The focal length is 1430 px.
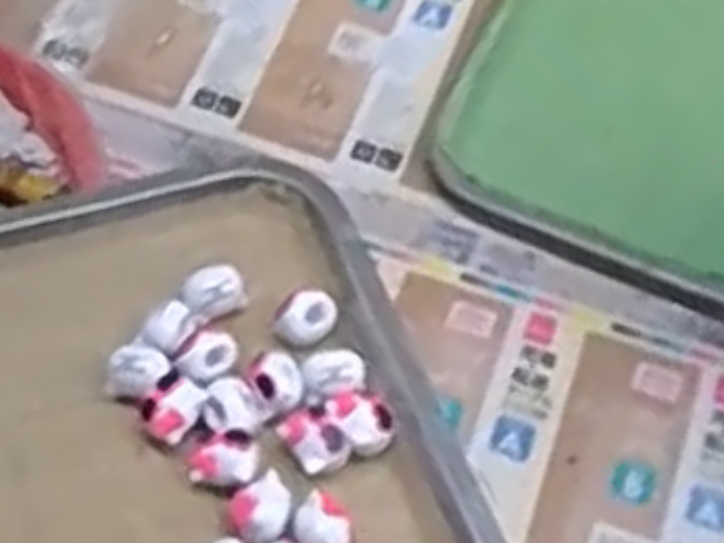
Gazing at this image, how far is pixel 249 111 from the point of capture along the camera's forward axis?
787 millimetres

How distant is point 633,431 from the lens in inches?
28.26

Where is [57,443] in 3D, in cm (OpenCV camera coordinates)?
(-12.3, 6.9, 57.1)

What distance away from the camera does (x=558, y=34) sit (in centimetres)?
80.9

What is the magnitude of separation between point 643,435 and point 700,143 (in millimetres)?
173

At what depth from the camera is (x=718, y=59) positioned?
0.817m

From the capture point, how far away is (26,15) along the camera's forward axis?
2.666 ft

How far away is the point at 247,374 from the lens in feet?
1.938

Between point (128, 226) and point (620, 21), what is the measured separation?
33.4cm

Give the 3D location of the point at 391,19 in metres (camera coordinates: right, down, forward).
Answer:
(0.016, -0.145, 0.822)

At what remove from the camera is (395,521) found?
1.845 ft

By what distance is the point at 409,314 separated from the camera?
0.739m

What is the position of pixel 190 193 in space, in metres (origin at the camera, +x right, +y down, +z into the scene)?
(-0.078, -0.036, 0.643)

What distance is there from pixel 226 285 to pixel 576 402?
0.690ft

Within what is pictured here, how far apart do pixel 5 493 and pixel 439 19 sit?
0.398m

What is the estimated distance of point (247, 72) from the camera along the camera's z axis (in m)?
0.804

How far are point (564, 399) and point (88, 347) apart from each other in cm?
25.1
